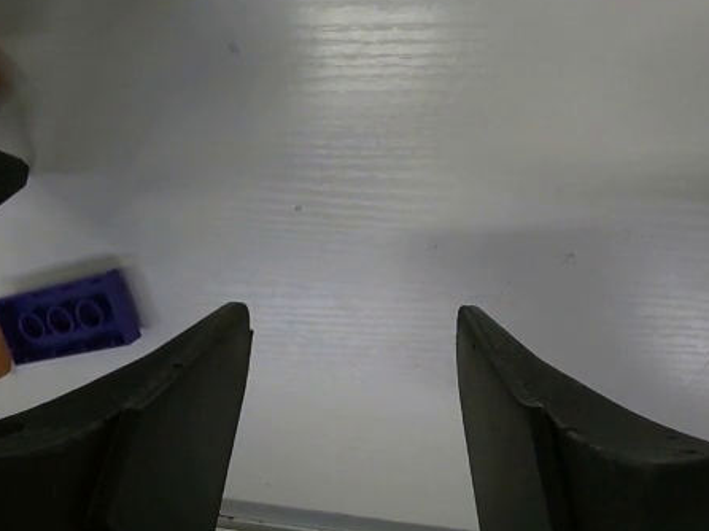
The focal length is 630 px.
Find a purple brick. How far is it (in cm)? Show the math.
Location: (83, 315)
Opposite edges: (58, 285), (75, 353)
Size in the image = √((75 − 58)² + (353 − 285)²) = 70 px
True size ≈ 3.0 cm
Distance = focal length × true size ÷ size in the image = 630 × 3.0 ÷ 70 = 27.0 cm
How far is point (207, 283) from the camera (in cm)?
25.4
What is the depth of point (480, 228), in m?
0.22
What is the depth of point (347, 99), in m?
0.22
